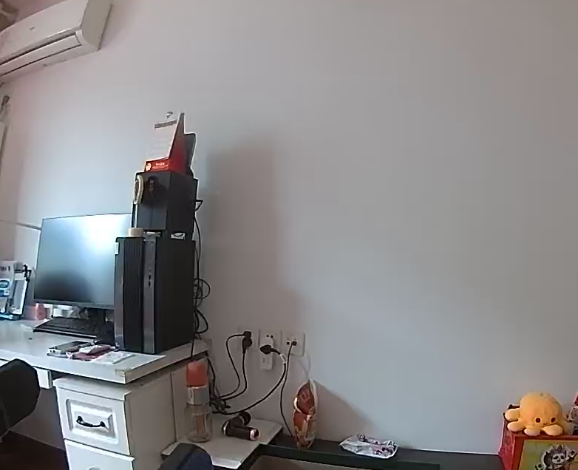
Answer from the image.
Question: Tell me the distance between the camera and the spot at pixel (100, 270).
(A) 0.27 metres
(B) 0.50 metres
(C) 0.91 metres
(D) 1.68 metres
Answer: D

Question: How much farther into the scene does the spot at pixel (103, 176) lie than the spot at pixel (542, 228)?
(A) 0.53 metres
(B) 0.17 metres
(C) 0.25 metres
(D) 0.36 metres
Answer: A

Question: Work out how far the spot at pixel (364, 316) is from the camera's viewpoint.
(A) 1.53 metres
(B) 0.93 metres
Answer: A

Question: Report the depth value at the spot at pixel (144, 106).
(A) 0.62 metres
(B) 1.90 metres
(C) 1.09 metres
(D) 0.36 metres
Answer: B

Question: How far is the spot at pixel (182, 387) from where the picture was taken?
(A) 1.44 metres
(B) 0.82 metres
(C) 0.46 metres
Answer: A

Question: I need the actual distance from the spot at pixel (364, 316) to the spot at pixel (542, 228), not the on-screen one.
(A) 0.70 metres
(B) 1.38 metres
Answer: A

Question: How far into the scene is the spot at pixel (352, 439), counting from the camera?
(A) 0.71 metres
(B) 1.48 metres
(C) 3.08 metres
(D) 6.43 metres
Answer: B

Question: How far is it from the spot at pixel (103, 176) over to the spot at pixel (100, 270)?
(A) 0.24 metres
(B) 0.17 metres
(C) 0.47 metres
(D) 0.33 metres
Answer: C

